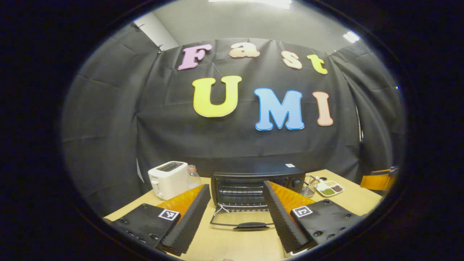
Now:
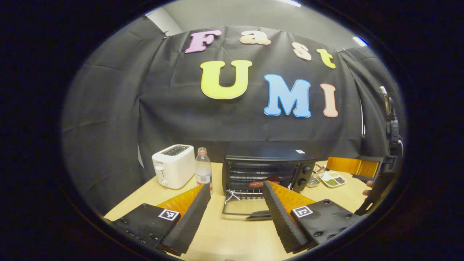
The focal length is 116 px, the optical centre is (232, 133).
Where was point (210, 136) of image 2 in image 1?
[204, 153]
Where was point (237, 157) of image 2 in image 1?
[225, 174]
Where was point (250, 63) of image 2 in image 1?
[239, 78]
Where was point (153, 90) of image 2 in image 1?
[149, 107]
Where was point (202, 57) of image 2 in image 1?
[194, 74]
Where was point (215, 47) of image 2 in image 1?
[206, 63]
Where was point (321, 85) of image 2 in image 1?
[313, 93]
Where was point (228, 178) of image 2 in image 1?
[218, 193]
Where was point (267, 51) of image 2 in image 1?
[256, 64]
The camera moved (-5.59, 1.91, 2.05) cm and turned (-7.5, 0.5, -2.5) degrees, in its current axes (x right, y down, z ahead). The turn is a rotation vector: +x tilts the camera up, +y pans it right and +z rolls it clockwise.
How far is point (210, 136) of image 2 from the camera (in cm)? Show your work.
In image 1: (204, 153)
Lens distortion: small
With the camera's turn undone = (204, 153) rotated by (7.5, -0.5, 2.5) degrees = (203, 136)
Shift in x = 203 - 210 = -7 px, too small to triangulate
Depth by eye ≈ 73.8 cm
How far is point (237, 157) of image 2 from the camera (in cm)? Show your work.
In image 1: (225, 174)
Lens distortion: too large to triangulate
Depth by eye ≈ 39.7 cm
